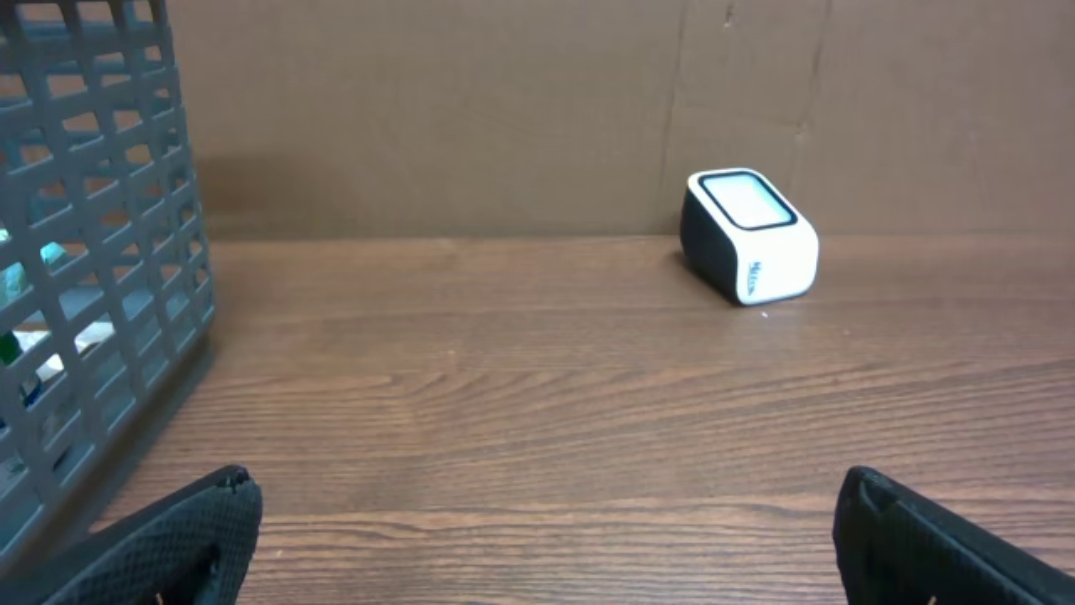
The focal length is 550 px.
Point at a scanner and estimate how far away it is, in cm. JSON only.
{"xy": [749, 236], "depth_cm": 47.3}
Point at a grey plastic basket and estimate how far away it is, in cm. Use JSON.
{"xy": [101, 288], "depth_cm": 27.3}
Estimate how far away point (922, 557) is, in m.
0.074
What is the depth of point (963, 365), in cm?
41.4
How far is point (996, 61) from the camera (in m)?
0.557
